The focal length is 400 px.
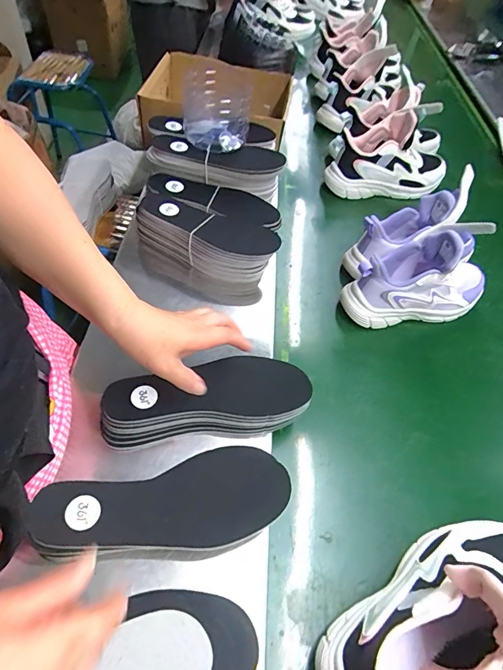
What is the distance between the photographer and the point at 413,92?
2.552 feet

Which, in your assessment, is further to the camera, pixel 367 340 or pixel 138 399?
pixel 367 340

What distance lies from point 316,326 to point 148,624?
440 mm

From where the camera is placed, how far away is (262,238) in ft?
1.898

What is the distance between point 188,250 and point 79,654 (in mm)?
470

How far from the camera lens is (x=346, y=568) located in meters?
0.399

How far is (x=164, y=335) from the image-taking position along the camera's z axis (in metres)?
0.356

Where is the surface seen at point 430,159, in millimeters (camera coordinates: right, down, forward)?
(363, -356, 813)

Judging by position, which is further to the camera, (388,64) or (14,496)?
(388,64)

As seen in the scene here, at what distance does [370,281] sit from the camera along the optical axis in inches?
22.02

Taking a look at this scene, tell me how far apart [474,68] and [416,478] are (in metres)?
1.351

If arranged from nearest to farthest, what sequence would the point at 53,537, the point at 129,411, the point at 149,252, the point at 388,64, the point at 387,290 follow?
the point at 53,537
the point at 129,411
the point at 387,290
the point at 149,252
the point at 388,64

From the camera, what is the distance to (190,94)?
61.5cm

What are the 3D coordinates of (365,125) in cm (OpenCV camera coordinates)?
(22.6, -41.6, 79.5)

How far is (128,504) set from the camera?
35.7 cm

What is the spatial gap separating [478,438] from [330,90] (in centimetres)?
80.4

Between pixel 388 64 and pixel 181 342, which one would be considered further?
pixel 388 64

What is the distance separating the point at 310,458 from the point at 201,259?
0.309 meters

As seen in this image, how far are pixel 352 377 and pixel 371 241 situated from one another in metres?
0.211

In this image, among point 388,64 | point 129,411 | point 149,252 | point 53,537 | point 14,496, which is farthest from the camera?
point 388,64

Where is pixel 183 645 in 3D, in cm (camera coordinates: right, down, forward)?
(-5.0, 22.9, 29.5)

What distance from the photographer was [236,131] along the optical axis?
0.626 meters

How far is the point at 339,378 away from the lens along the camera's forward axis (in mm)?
541
